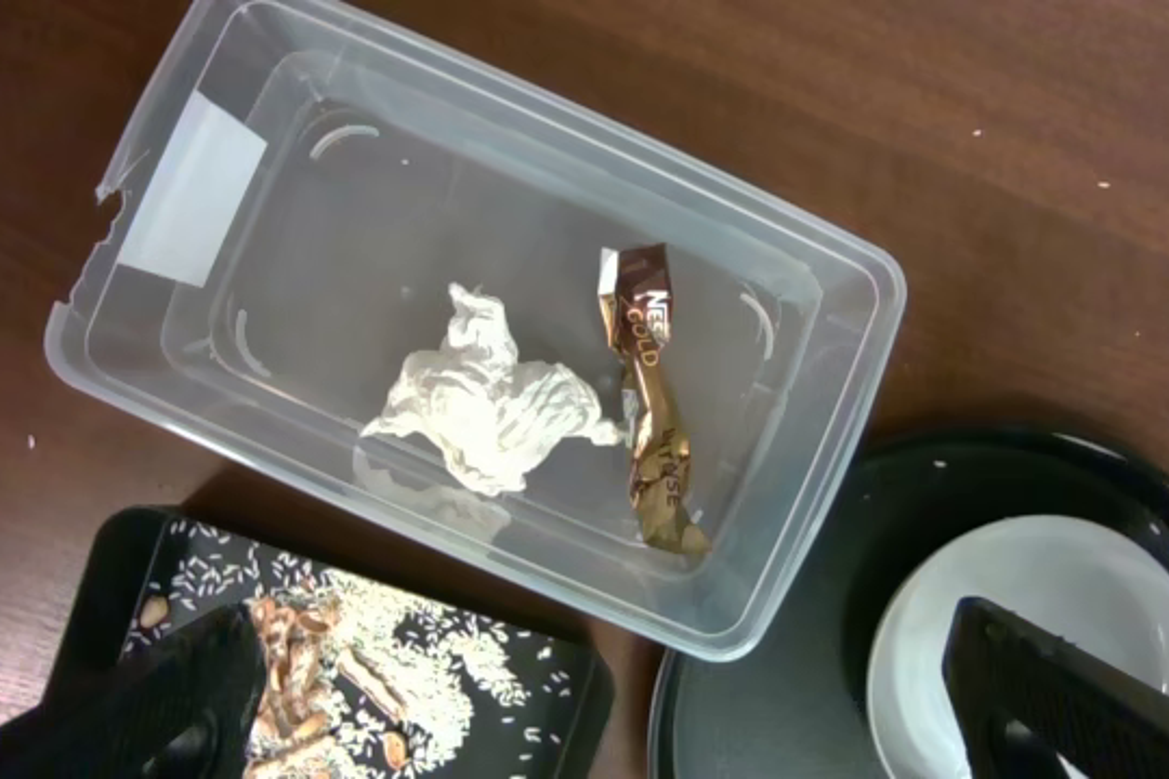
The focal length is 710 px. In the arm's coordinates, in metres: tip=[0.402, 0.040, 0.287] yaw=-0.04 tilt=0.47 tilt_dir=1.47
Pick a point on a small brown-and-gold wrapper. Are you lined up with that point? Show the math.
Small brown-and-gold wrapper: pixel (635, 278)
Spot straight below the gripper: (590, 461)
Offset right in the picture ≈ 0.020 m
Offset up in the picture ≈ 0.093 m
Picture right, in the arm's axes = (cos(yaw), sin(yaw)) = (cos(-0.04), sin(-0.04)) = (0.999, -0.040)
Picture up, in the arm's axes = (-sin(yaw), cos(yaw)) = (0.040, 0.999)
Move = offset right × picture right + offset up × picture up = 0.020 × (0.999, -0.040) + 0.093 × (0.040, 0.999) = (0.024, 0.092) m
Goal = tip + move = (0.402, 0.040) + (0.024, 0.092) = (0.426, 0.132) m
Length of the move = √(0.024² + 0.092²) = 0.095 m
Lined up (within 0.02 m)? 0.095 ≥ 0.02, so no
